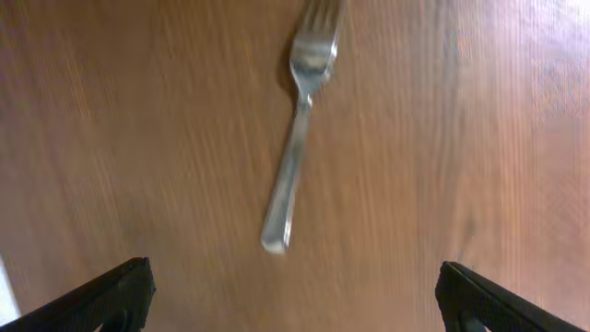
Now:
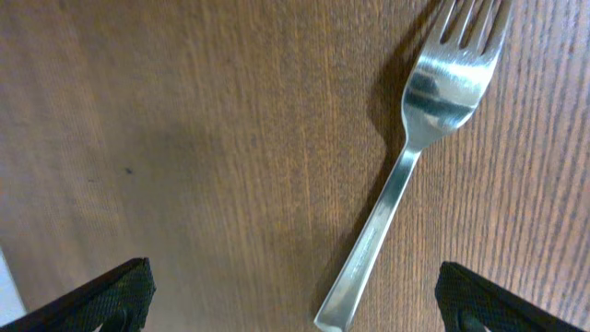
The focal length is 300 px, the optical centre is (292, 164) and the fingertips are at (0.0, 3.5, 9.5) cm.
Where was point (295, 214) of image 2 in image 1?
[239, 160]
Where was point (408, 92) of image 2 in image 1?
[294, 61]
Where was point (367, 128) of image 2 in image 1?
[278, 93]
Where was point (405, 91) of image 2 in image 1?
[291, 61]
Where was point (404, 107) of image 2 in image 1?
[294, 71]
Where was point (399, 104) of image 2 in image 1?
[291, 71]
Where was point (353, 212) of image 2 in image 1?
[277, 151]
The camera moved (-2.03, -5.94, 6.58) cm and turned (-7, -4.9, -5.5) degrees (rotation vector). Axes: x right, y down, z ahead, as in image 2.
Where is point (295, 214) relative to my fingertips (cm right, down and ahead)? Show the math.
In image 1: (239, 160)
Lens distortion: small
Corrected for the turn = (239, 160) rotated by (7, 4.9, 5.5) degrees = (267, 120)
Disparity in y = 120 - 214 = -94 px
Pixels from centre = 120 - 164 = -44 px
Depth = (focal length * move down - pixels from centre * move ahead) / disparity = (300 * (-5.94) - (-44) * 6.58) / (-94) = (-1782 - (-289.52)) / (-94) = -1492.48 / (-94) = 15.9 cm
Right of the camera = (x - centre x) * depth / focal length = (295 - 292) * 15.9 / 300 = 0.2 cm
Down from the camera = (y - centre y) * depth / focal length = (214 - 164) * 15.9 / 300 = 2.6 cm
From the fingertips = (right, down, depth) - fingertips = (0.2, 2.6, 15.9) - (0.0, 3.5, 9.5) = (0.2, -0.9, 6.4) cm
If I closed now, would that point be between the fingertips? no
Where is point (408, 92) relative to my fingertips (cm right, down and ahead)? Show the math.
In image 1: (294, 61)
Lens distortion: small
Corrected for the turn = (294, 61) rotated by (7, 4.9, 5.5) degrees = (333, 19)
Disparity in x = 333 - 408 = -75 px
Pixels from centre = 333 - 292 = 41 px
Depth = (focal length * move right - pixels from centre * move ahead) / disparity = (300 * (-2.03) - 41 * 6.58) / (-75) = (-609 - 269.78) / (-75) = -878.78 / (-75) = 11.7 cm
Right of the camera = (x - centre x) * depth / focal length = (408 - 292) * 11.7 / 300 = 4.5 cm
Down from the camera = (y - centre y) * depth / focal length = (92 - 164) * 11.7 / 300 = -2.8 cm
From the fingertips = (right, down, depth) - fingertips = (4.5, -2.8, 11.7) - (0.0, 3.5, 9.5) = (4.5, -6.3, 2.2) cm
If I closed now, would that point be between the fingertips? no
